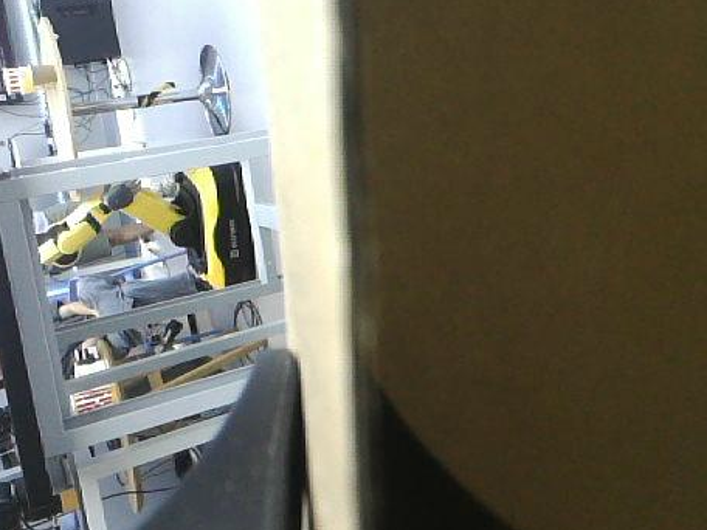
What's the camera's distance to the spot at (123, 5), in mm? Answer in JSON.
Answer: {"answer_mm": 3659}
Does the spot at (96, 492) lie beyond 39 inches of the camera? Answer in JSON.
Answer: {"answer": true}
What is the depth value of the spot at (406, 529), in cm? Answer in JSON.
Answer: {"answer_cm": 7.3}
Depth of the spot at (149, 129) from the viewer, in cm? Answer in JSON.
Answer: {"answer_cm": 365.1}
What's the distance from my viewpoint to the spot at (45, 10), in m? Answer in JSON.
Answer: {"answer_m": 3.760}
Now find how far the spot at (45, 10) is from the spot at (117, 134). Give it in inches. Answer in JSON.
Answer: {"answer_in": 31.3}
